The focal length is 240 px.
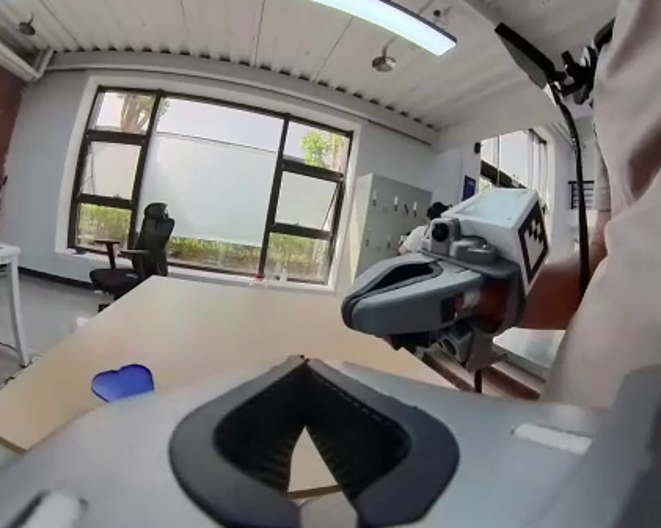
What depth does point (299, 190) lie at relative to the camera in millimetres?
3014

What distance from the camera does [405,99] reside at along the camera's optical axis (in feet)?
8.276

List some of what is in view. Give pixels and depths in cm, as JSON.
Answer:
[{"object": "blue lid", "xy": [123, 381], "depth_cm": 28.0}]

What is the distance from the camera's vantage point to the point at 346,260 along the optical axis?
2.979 m

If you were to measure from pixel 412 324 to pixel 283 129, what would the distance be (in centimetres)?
322.0

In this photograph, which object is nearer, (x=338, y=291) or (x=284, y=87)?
(x=284, y=87)

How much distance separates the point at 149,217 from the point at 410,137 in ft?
11.282

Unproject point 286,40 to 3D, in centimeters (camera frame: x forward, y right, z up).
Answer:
(168.6, -36.2, 213.2)

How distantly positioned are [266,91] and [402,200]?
208.5 centimetres

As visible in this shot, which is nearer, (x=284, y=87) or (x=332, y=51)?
(x=332, y=51)

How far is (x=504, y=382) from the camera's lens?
6.564 ft

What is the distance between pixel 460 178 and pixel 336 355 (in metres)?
3.896

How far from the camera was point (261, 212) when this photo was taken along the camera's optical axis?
113.13 inches

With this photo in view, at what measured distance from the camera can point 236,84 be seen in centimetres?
218.2

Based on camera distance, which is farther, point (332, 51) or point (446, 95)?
point (446, 95)

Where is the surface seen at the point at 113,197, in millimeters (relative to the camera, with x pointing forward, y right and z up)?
(2162, -2657, 789)

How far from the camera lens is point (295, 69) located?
2.181m

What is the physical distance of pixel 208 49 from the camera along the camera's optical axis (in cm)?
175.9
